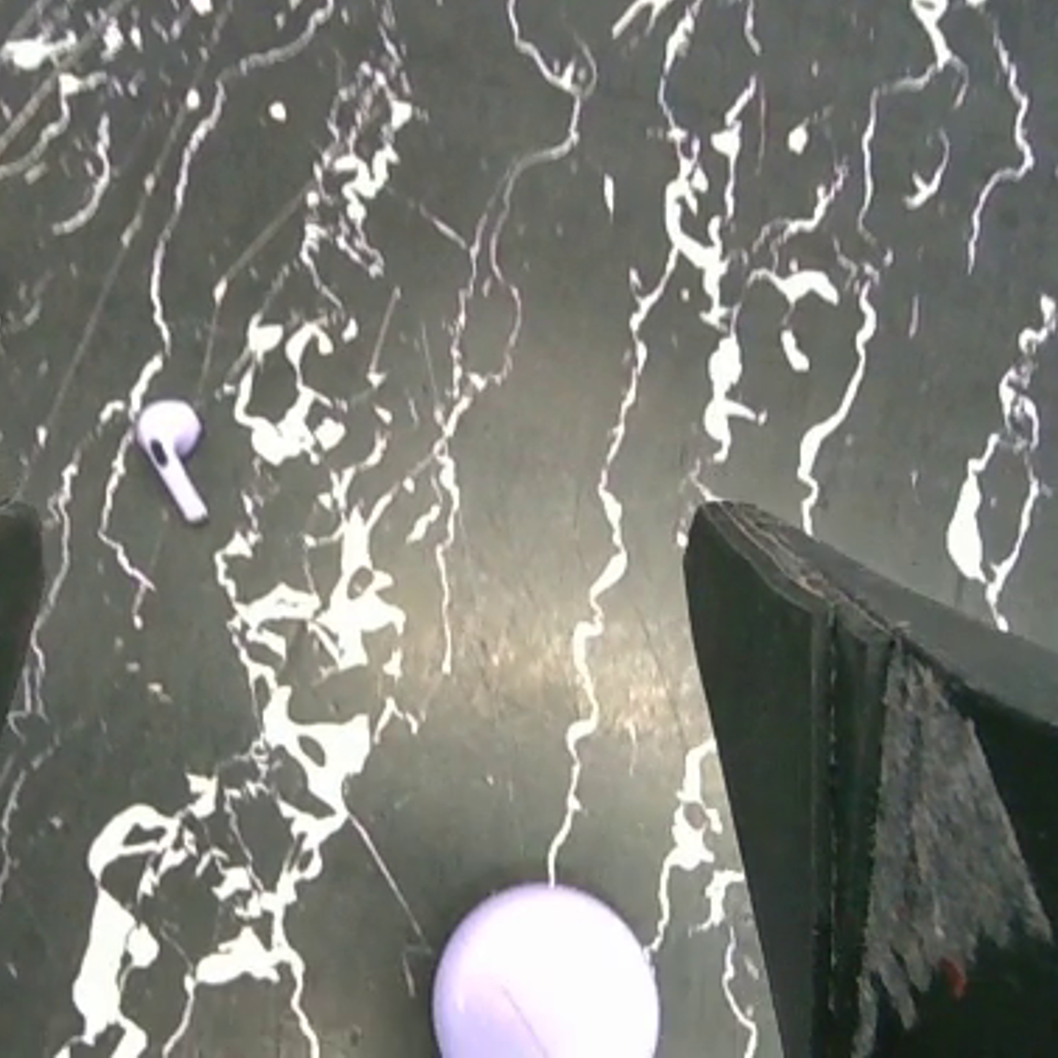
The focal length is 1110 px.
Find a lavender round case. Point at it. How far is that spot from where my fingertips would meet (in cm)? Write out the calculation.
Where the fingertips would meet: pixel (361, 521), depth ≈ 14.9 cm
Lavender round case: pixel (547, 981), depth ≈ 23.7 cm
Ahead = object depth - fingertip depth = 23.7 - 14.9 = 8.8 cm
Right of the fingertips ≈ 3.5 cm
Down from the fingertips ≈ 11.0 cm
Total distance = sqrt(ahead^2 + right^2 + down^2) = sqrt(8.8^2 + 3.5^2 + 11.0^2) = 14.5 cm
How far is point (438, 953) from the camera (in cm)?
25.7
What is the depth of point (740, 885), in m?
0.260
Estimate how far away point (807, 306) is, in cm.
30.8
